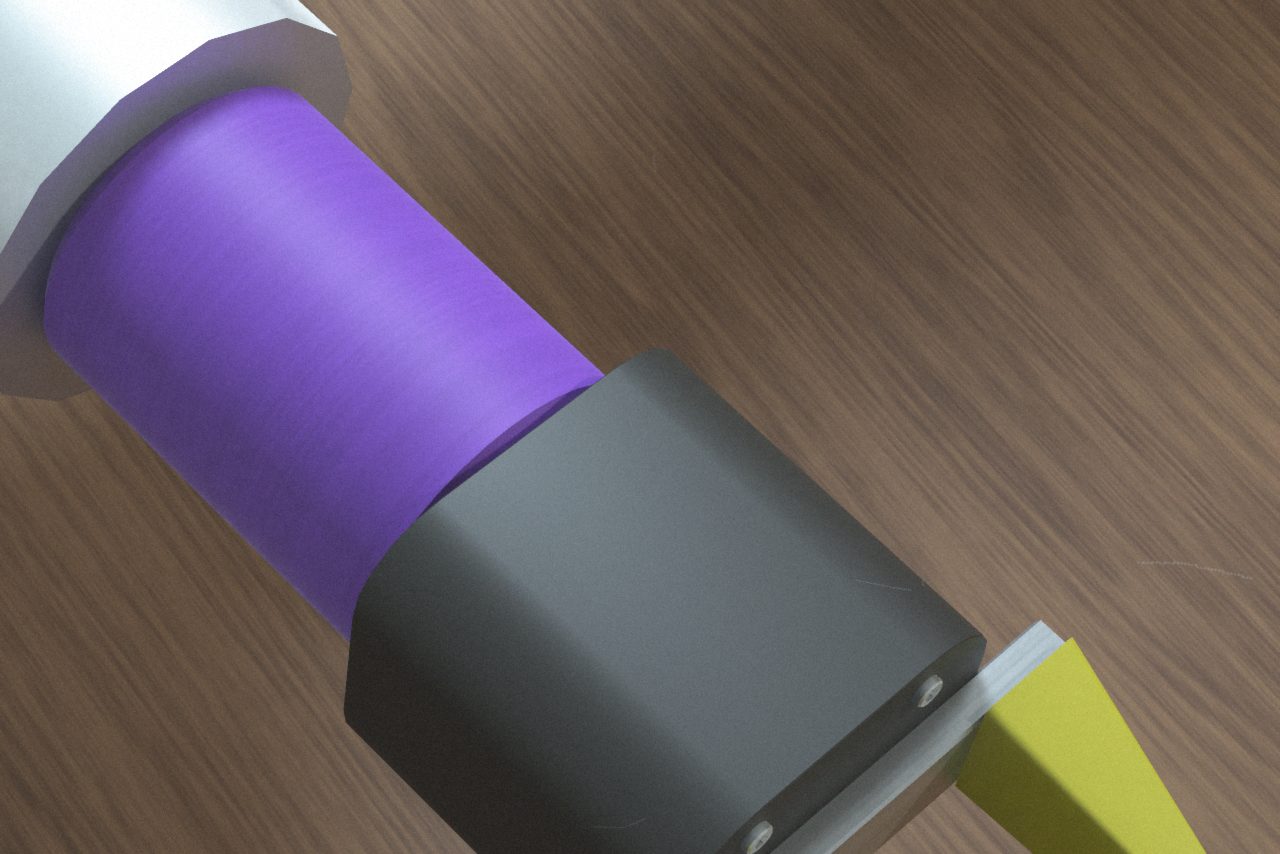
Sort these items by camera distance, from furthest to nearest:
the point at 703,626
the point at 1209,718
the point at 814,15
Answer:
the point at 814,15
the point at 1209,718
the point at 703,626

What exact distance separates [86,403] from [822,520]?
8.48 inches

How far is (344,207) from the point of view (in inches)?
20.36

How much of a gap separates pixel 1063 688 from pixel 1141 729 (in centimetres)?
12.8

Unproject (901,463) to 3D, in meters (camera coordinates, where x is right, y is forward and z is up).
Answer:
(0.049, 0.660, -0.007)

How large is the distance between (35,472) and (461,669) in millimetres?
197

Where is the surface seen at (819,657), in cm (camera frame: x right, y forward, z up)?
(2.4, 48.2, -3.1)

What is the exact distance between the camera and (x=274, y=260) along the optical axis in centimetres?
51.0

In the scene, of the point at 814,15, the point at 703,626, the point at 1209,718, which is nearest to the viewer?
the point at 703,626

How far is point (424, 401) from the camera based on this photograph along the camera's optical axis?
0.500m

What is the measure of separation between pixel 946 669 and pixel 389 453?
8.4 centimetres

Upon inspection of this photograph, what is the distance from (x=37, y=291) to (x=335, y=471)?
6.2cm

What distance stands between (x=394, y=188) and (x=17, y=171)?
5.6 cm

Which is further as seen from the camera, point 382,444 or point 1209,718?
point 1209,718

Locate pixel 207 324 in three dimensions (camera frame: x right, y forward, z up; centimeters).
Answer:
(-6.2, 51.0, 1.5)

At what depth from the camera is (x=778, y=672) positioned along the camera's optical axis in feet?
1.574

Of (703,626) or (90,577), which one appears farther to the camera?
(90,577)

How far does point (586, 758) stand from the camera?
0.474 meters

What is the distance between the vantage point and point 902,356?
2.211ft

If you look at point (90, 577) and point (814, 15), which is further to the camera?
point (814, 15)

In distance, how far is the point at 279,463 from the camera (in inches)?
19.92

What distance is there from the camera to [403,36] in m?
0.719

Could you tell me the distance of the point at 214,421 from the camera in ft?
1.678
